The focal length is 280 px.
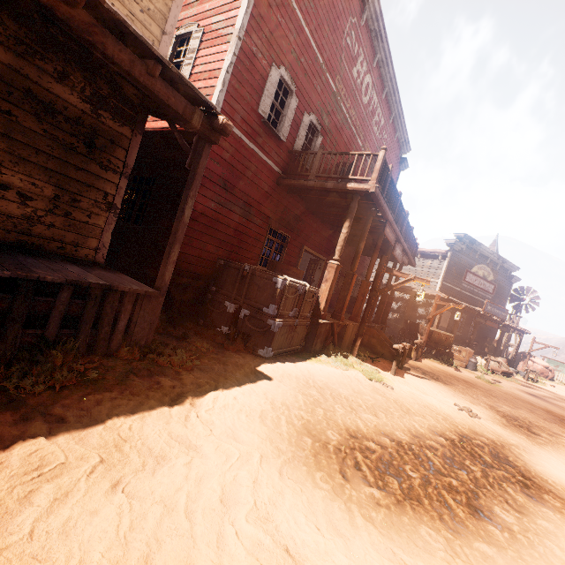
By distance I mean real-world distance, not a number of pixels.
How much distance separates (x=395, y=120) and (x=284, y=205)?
11326 mm

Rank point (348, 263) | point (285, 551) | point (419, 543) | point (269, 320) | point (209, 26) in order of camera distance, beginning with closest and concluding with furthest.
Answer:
point (285, 551)
point (419, 543)
point (269, 320)
point (209, 26)
point (348, 263)

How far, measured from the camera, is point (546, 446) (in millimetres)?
6215

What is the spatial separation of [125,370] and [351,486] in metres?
3.00

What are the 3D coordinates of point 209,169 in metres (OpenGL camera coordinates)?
(-1.78, 2.78, -6.92)

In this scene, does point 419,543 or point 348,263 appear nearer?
point 419,543

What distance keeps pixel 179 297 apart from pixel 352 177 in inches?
226

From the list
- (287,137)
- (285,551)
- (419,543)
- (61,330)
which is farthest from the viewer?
(287,137)

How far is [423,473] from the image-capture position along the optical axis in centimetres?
349

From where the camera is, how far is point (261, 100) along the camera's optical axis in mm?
7645

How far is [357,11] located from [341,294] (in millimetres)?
10416

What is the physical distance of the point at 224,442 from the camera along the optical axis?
283 cm

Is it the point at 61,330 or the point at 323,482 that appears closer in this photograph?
the point at 323,482

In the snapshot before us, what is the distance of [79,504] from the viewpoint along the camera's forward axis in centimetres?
179

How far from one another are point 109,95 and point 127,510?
228 inches

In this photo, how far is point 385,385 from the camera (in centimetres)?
690

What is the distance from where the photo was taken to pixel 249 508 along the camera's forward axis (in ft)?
7.10

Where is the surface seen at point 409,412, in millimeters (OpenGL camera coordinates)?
(2508, -2578, -5594)

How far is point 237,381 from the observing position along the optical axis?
14.6ft

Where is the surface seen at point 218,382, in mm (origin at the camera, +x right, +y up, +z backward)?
(-956, -1496, -4219)

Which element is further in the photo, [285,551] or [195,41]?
[195,41]

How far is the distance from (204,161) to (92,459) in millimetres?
3998

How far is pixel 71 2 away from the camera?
243 centimetres
